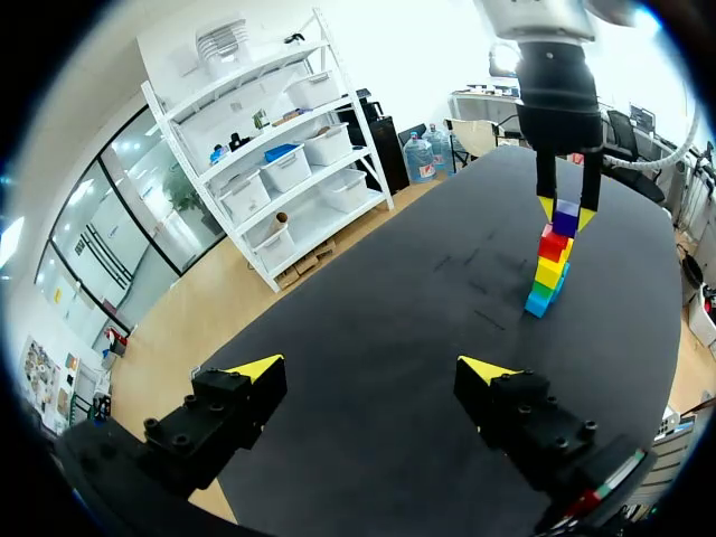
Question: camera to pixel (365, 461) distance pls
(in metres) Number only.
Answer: 0.216

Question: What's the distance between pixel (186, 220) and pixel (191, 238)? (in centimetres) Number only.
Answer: 26.3

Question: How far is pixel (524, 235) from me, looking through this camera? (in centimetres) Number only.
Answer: 37.3

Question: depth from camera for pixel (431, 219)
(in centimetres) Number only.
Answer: 48.1

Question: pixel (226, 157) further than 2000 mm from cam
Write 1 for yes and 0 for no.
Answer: 0

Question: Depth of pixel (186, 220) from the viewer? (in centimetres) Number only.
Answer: 224.8

